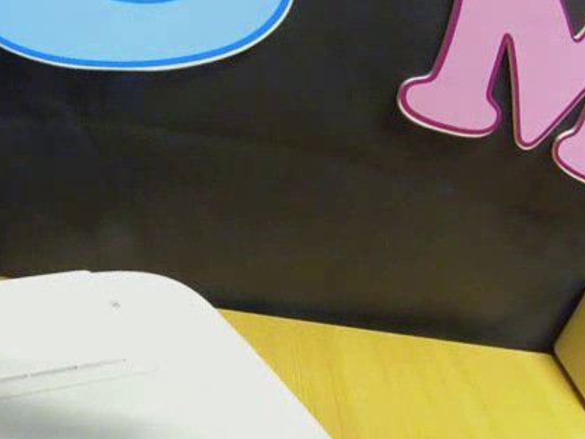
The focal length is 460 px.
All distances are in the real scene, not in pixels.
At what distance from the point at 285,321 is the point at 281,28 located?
1.456ft

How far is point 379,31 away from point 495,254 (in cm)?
35.3

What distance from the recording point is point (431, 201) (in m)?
0.497

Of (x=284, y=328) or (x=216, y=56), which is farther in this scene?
(x=284, y=328)

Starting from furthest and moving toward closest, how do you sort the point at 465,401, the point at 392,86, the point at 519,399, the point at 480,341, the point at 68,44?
the point at 480,341, the point at 519,399, the point at 465,401, the point at 392,86, the point at 68,44

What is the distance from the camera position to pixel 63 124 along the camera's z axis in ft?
1.249

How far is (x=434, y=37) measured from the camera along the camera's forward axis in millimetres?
380

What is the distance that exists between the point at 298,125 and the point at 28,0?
0.892 ft

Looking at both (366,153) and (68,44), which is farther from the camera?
(366,153)

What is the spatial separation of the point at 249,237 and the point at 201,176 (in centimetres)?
10.5

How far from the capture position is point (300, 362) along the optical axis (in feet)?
1.808

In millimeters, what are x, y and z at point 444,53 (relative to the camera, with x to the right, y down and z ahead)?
(155, -181, 387)

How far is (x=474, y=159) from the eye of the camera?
0.464 metres

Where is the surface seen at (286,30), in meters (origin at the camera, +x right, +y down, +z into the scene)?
(0.009, -0.187, 0.363)

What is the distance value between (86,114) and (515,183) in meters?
0.466

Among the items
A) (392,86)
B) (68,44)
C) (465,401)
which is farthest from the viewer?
(465,401)

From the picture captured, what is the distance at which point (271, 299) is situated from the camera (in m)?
0.590

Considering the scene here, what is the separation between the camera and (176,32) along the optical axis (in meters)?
0.341

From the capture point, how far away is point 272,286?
22.60 inches

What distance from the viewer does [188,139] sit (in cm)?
41.7

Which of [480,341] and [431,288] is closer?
[431,288]

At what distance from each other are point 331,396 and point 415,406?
0.380ft

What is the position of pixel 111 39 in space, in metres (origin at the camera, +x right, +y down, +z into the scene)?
(-0.134, -0.179, 0.331)
